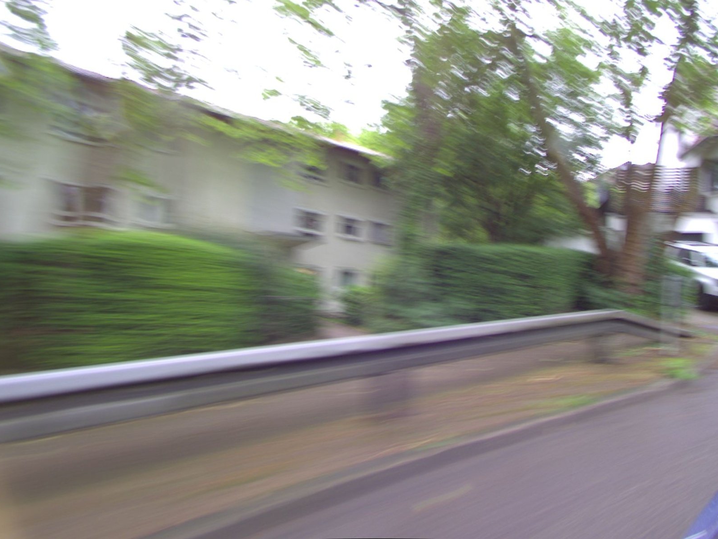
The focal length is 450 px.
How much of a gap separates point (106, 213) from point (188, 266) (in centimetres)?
192

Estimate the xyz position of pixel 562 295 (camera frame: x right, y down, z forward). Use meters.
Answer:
(4.59, 0.56, 9.86)

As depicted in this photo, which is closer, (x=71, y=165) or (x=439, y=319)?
(x=439, y=319)

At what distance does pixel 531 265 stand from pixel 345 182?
14.4 meters

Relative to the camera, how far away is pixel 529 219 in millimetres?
17487

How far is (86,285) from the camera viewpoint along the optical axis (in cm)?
409

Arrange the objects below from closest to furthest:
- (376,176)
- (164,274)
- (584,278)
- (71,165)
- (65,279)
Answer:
(65,279), (164,274), (584,278), (71,165), (376,176)

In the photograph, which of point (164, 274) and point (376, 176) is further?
point (376, 176)

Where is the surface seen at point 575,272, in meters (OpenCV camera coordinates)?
(5.16, 0.07, 10.39)

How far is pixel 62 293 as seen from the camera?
13.0 feet

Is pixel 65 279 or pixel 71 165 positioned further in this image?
pixel 71 165

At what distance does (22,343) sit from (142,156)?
12.6m

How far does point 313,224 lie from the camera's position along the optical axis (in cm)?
2164

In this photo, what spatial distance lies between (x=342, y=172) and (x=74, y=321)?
62.5ft

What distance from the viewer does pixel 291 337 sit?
840 centimetres

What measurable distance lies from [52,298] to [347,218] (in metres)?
19.0

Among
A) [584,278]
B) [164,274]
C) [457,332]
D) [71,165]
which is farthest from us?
[71,165]

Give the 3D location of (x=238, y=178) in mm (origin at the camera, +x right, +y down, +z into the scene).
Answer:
(-4809, -3527, 18055)

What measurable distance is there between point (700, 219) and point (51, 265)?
21168 millimetres

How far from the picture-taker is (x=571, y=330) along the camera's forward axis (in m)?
5.30

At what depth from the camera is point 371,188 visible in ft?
76.5

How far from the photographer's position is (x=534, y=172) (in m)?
19.1

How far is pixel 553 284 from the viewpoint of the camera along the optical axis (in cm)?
965
